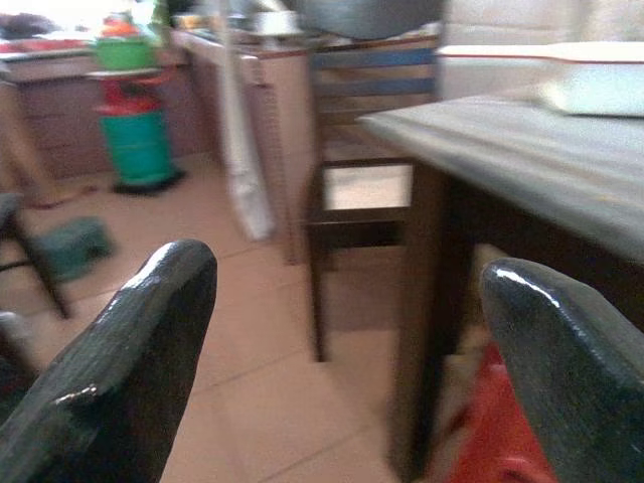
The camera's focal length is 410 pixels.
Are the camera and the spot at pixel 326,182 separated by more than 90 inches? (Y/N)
N
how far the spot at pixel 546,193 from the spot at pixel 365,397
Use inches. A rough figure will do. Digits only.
32
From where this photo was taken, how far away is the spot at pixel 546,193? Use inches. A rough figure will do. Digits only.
10
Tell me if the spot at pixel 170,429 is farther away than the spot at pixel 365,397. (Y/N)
N
